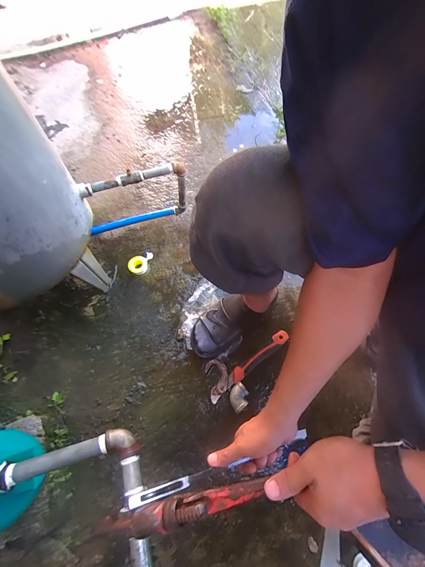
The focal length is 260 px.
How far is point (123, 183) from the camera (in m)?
0.671
